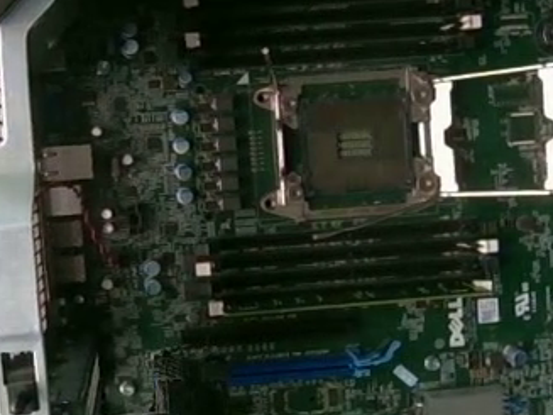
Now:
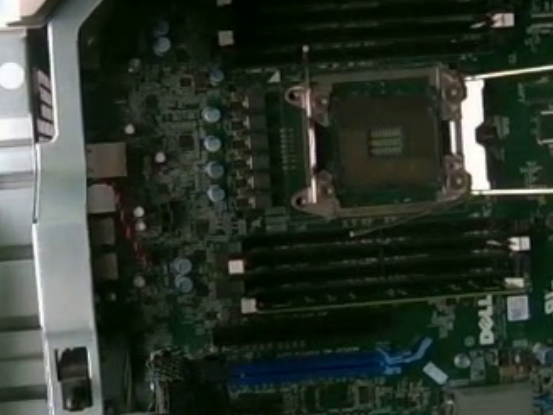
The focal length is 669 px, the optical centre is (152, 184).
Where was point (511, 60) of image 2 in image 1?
[481, 62]
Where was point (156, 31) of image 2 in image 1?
[124, 33]
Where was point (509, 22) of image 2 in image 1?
[477, 24]
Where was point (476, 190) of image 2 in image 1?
[445, 192]
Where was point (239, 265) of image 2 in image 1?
[206, 267]
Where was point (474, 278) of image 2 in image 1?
[443, 281]
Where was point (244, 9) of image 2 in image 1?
[212, 11]
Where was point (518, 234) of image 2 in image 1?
[486, 237]
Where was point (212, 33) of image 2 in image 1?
[180, 34]
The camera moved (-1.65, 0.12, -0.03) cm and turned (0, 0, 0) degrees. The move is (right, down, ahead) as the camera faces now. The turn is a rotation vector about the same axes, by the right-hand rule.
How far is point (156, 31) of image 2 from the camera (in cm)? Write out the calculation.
In image 1: (124, 33)
Lens distortion: small
With the camera's turn undone = (124, 33) rotated by (0, 0, 0) degrees = (124, 33)
Disparity in x = 124 - 156 = -32 px
Pixels from centre = 124 - 152 = -28 px
Depth = (focal length * move right - pixels from centre * move ahead) / disparity = (669 * (-1.65) - (-28) * (-0.03)) / (-32) = (-1103.85 - 0.84) / (-32) = -1104.69 / (-32) = 34.5 cm
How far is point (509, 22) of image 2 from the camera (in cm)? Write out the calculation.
In image 1: (477, 24)
Lens distortion: small
With the camera's turn undone = (477, 24) rotated by (0, 0, 0) degrees = (477, 24)
Disparity in x = 477 - 509 = -32 px
Pixels from centre = 477 - 152 = 325 px
Depth = (focal length * move right - pixels from centre * move ahead) / disparity = (669 * (-1.65) - 325 * (-0.03)) / (-32) = (-1103.85 - (-9.75)) / (-32) = -1094.1 / (-32) = 34.2 cm
